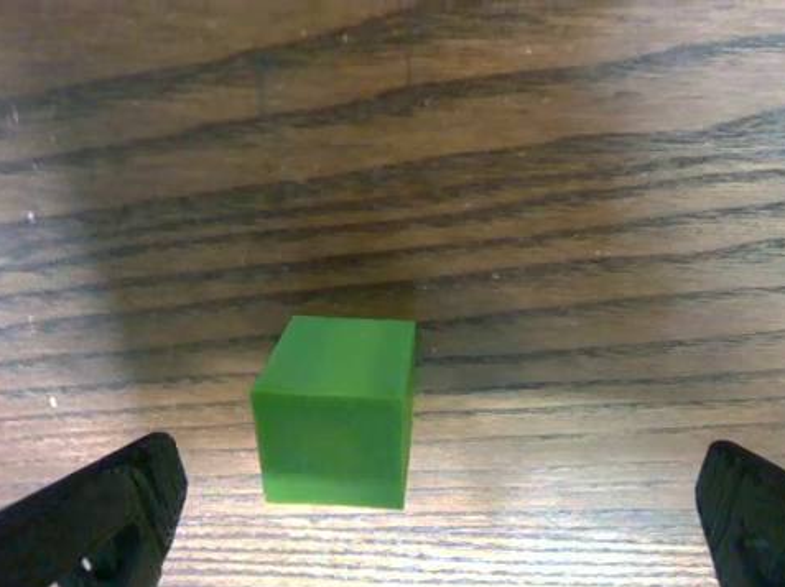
Tell me whether the hand should shift up or down, as the wrist camera sees it, to point at the green cube.
up
